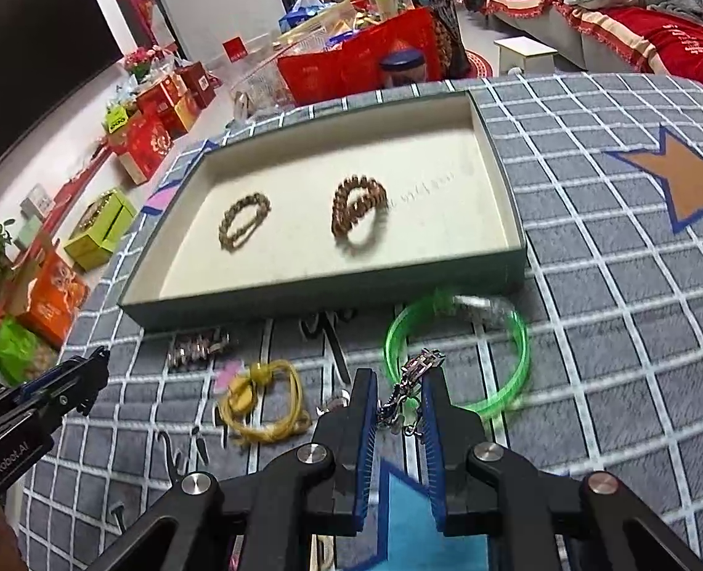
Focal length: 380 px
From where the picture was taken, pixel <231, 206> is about 35.4 cm away.
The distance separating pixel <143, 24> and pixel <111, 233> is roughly 241.0 cm.
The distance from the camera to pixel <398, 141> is 33.6 cm.
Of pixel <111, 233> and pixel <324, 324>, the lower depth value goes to pixel <324, 324>.
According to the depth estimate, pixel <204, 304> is 24.0 cm from the camera.
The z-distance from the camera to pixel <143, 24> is 246.0 cm.
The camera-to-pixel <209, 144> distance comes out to 48.8 cm.
